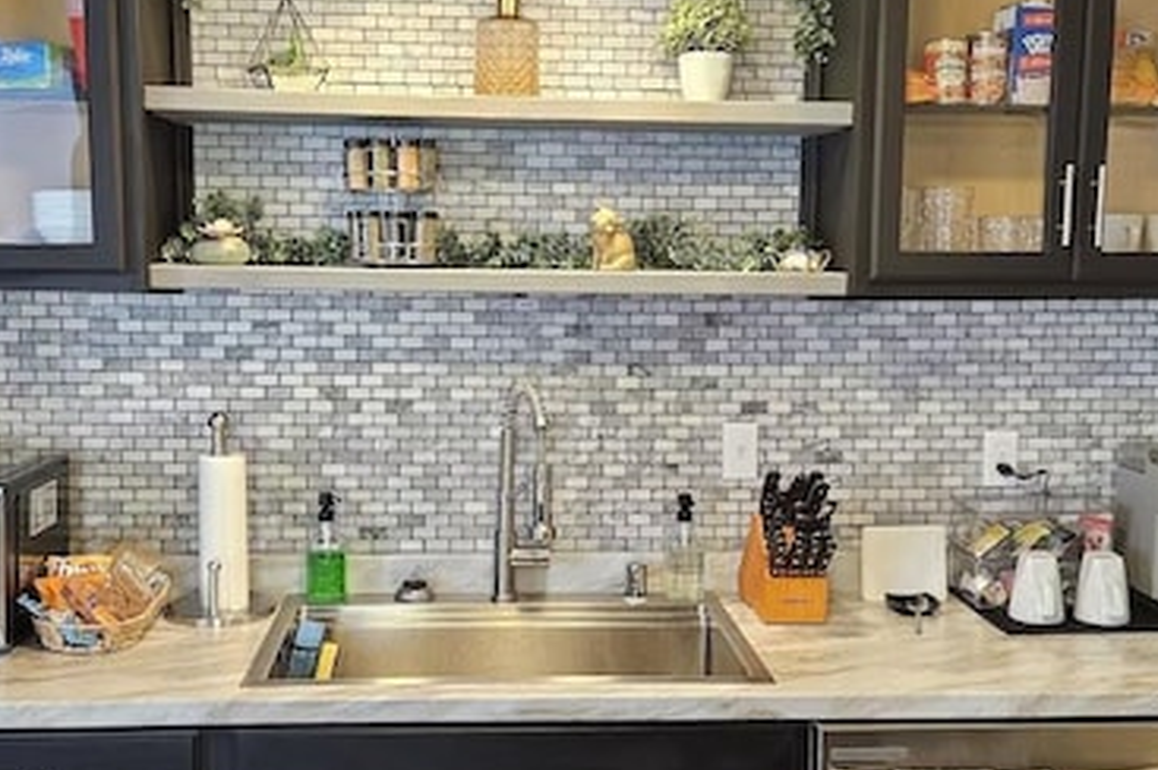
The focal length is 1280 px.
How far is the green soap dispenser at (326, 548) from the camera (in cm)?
252.9
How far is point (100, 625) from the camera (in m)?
2.174
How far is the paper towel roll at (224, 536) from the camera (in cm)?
241.8
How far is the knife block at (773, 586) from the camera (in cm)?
239.8
